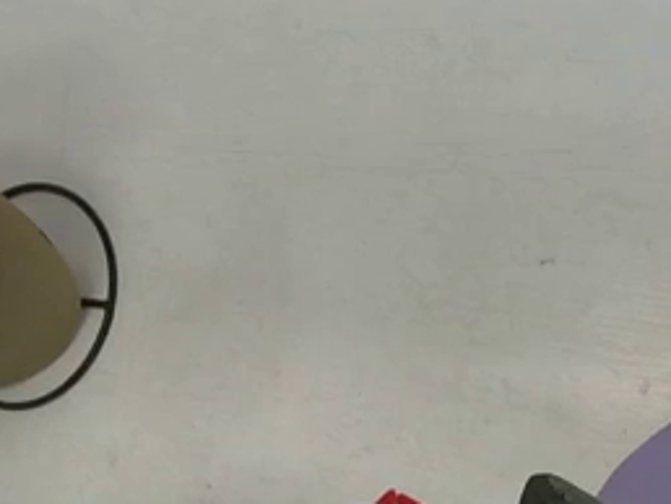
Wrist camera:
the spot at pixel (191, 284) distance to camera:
588mm
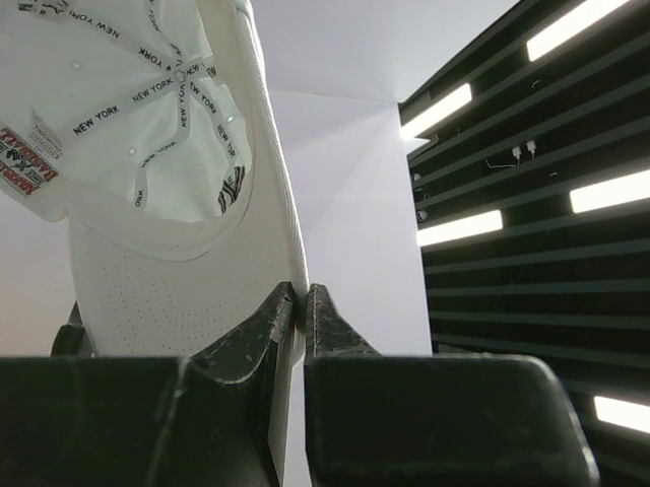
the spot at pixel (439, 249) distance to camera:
2538mm
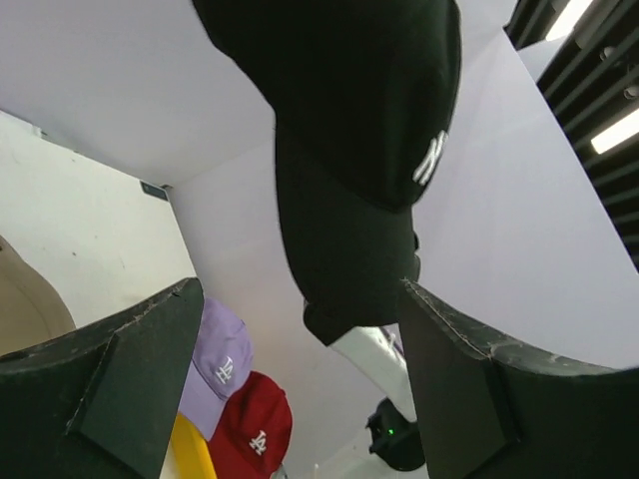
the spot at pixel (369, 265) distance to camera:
225mm
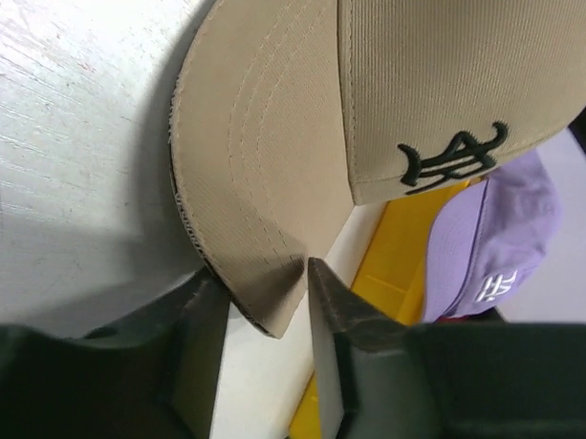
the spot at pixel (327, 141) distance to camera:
151mm
